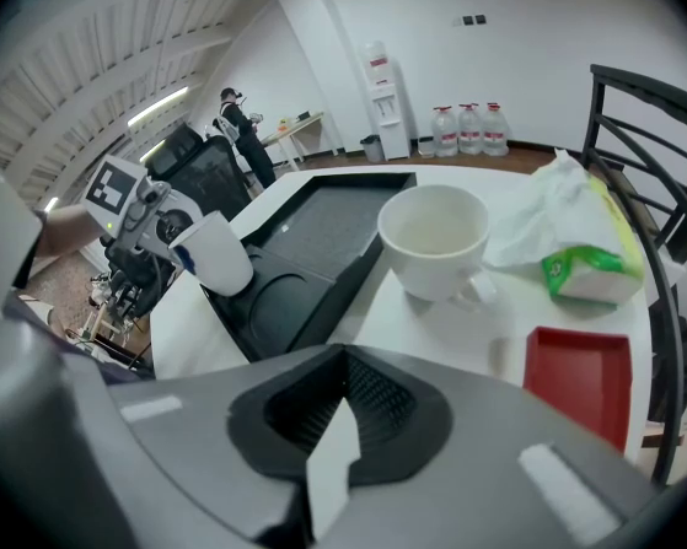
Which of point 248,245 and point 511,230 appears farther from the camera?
point 248,245

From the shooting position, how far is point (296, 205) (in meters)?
0.351

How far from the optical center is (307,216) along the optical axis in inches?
12.73

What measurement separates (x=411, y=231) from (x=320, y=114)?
3.300 metres

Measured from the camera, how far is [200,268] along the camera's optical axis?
18.8cm

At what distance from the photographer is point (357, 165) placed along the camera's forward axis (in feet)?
7.597

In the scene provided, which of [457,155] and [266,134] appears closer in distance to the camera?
[457,155]

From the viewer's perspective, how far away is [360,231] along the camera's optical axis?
0.253 meters

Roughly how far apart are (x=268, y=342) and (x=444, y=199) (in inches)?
8.77

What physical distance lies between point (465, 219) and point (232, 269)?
0.258m

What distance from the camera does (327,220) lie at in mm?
296

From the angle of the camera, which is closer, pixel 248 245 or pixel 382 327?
pixel 382 327

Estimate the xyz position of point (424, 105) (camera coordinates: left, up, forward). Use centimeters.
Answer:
(-92.4, 191.2, 150.4)

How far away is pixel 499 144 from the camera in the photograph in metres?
1.268

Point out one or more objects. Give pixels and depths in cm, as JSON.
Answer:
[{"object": "white cup", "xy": [433, 241], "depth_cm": 18.4}]

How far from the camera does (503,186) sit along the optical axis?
0.206 m

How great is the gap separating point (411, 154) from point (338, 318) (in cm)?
244.8

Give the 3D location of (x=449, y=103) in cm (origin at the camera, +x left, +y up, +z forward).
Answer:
(-115.2, 183.1, 135.3)
